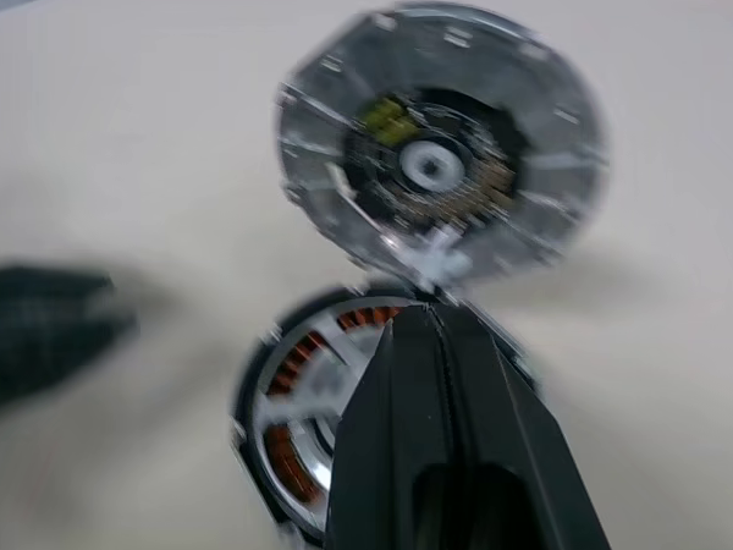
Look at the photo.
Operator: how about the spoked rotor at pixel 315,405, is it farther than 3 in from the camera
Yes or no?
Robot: yes
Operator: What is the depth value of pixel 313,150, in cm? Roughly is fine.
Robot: It's about 15 cm away.
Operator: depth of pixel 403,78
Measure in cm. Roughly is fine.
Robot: 13 cm from the camera.
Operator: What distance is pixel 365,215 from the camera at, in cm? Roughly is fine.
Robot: I'd say 16 cm.
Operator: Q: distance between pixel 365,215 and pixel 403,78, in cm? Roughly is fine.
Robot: I'd say 5 cm.
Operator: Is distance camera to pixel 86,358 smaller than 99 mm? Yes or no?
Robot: no
